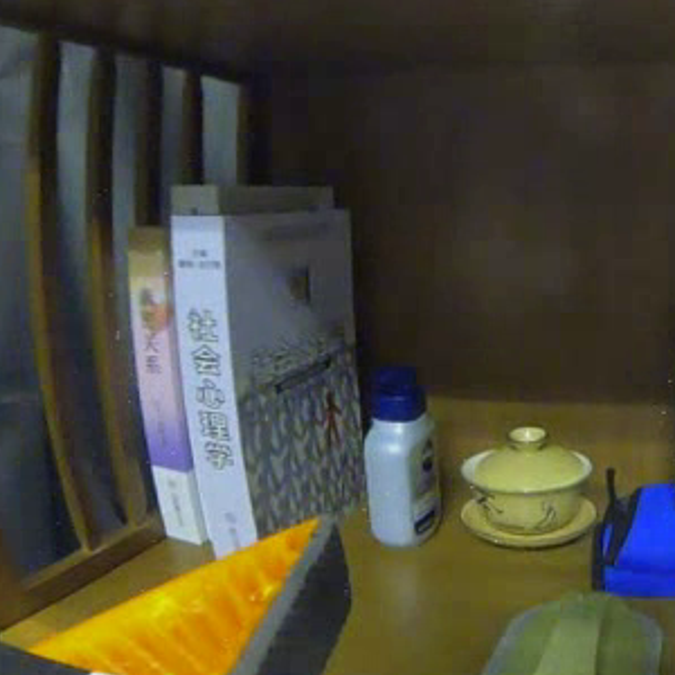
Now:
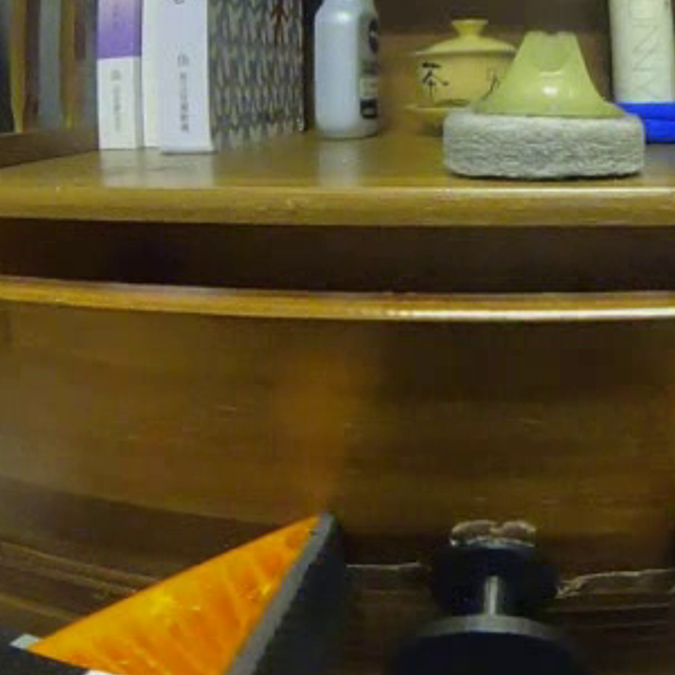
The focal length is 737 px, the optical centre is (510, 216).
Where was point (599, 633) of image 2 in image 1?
out of view
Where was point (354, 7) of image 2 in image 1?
[405, 437]
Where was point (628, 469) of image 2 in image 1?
out of view
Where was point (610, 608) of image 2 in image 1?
out of view
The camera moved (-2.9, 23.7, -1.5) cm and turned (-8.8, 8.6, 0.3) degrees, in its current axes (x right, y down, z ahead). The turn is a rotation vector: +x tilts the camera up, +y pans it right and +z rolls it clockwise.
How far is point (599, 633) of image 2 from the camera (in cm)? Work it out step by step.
In image 1: out of view, so can't triangulate
Depth ≈ 14.8 cm
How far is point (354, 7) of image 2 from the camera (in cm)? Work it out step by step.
In image 1: (405, 437)
Lens distortion: too large to triangulate
Depth ≈ 43.8 cm
